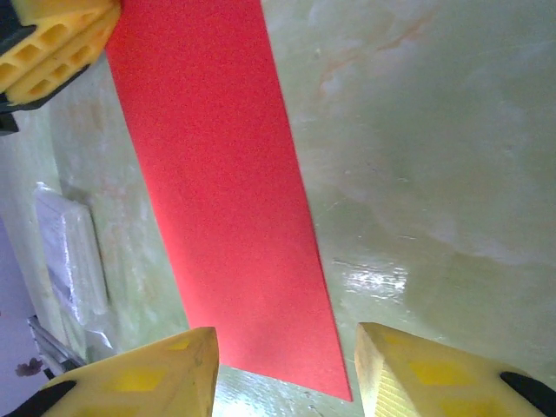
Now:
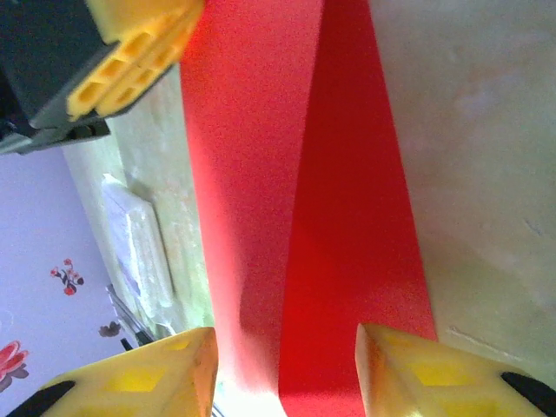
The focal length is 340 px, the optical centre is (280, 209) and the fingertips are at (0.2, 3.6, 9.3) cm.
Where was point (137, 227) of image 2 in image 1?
[72, 229]
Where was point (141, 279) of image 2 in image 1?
[73, 283]
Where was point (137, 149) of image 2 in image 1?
[75, 155]
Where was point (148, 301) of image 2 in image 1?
[80, 308]
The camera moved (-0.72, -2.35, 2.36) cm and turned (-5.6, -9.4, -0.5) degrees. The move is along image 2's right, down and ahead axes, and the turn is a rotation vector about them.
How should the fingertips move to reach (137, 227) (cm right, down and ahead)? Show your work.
Match in image 1: (72, 229)
Lens distortion: small
Without the rotation = (72, 229) rotated by (5.6, 9.4, 0.5) degrees = (142, 194)
Parallax in y = 194 - 227 = -33 px
Pixels from centre = 194 - 209 = -15 px
Depth = (focal length * move down - pixels from centre * move ahead) / parallax = (340 * (-2.35) - (-15) * 2.36) / (-33) = (-799 - (-35.4)) / (-33) = -763.6 / (-33) = 23.1 cm
Right of the camera = (x - centre x) * depth / focal length = (137 - 280) * 23.1 / 340 = -9.7 cm
Down from the camera = (y - centre y) * depth / focal length = (227 - 209) * 23.1 / 340 = 1.2 cm
From the fingertips = (right, down, depth) - fingertips = (-9.7, 1.2, 23.1) - (0.2, 3.6, 9.3) = (-9.9, -2.4, 13.8) cm
If I closed now, would that point be between the fingertips? no
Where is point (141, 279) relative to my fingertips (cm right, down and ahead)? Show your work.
Match in image 1: (73, 283)
Lens distortion: small
Without the rotation = (73, 283) rotated by (5.6, 9.4, 0.5) degrees = (145, 243)
Parallax in y = 243 - 279 = -36 px
Pixels from centre = 243 - 209 = 34 px
Depth = (focal length * move down - pixels from centre * move ahead) / parallax = (340 * (-2.35) - 34 * 2.36) / (-36) = (-799 - 80.24) / (-36) = -879.24 / (-36) = 24.4 cm
Right of the camera = (x - centre x) * depth / focal length = (141 - 280) * 24.4 / 340 = -10.0 cm
Down from the camera = (y - centre y) * depth / focal length = (279 - 209) * 24.4 / 340 = 5.0 cm
From the fingertips = (right, down, depth) - fingertips = (-10.0, 5.0, 24.4) - (0.2, 3.6, 9.3) = (-10.2, 1.4, 15.1) cm
If I closed now, would that point be between the fingertips? no
